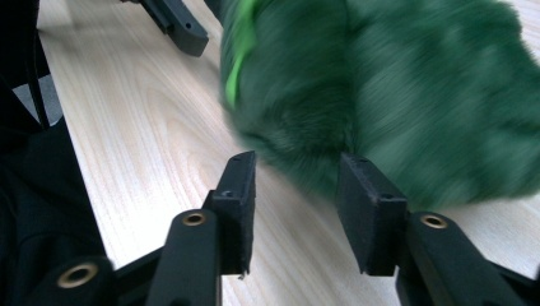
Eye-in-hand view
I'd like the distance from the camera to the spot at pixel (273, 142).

~0.144 meters

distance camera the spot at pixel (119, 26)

~0.285 meters

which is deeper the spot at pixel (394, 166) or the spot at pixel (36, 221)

the spot at pixel (36, 221)

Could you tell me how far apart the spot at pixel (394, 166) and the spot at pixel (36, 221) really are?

~0.286 meters

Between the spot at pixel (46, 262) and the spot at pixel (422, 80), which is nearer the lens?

the spot at pixel (422, 80)

